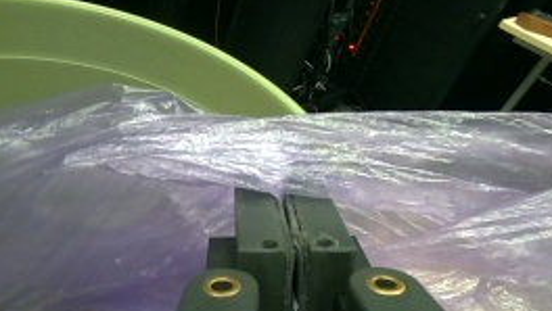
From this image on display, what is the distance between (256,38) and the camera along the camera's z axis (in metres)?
1.589

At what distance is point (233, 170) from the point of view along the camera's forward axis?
4.41 inches

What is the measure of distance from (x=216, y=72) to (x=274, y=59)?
4.700 feet

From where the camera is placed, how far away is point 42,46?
0.223 m

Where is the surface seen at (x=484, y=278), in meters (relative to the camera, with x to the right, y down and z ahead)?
(0.061, 0.037, 0.139)

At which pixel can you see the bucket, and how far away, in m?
(7,40), 0.213 m

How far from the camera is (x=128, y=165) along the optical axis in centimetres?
11.7

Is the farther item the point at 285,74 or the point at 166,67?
the point at 285,74

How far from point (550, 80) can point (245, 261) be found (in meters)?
1.893

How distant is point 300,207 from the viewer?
0.095 metres

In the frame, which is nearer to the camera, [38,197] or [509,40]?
[38,197]

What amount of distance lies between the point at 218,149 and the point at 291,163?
0.064 feet

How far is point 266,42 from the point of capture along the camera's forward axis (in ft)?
5.232

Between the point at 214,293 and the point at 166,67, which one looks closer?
the point at 214,293

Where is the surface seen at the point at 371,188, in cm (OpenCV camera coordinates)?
(2.5, 0.9, 12.5)

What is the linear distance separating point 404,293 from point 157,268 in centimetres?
7.6

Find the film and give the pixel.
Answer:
[111,199]

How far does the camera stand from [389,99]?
73.80 inches

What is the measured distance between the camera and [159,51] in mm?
232
